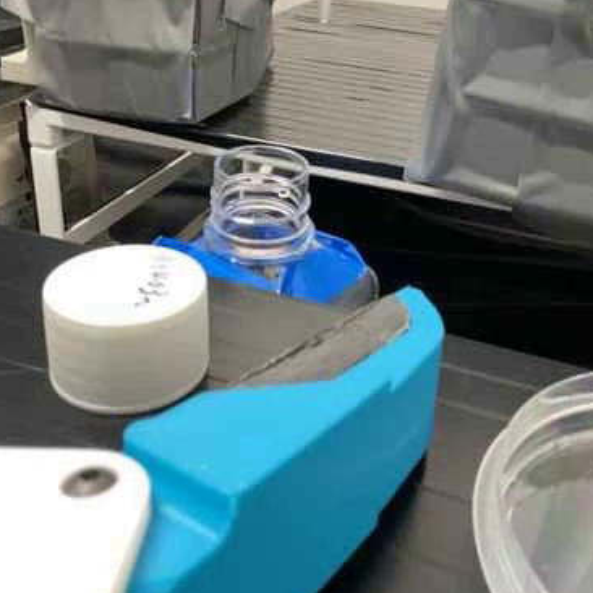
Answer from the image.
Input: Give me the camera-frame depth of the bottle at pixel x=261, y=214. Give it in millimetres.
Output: 256
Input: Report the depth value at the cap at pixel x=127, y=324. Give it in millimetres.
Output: 163
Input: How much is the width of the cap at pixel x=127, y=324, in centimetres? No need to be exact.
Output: 4
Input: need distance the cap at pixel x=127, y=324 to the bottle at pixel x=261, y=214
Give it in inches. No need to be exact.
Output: 4
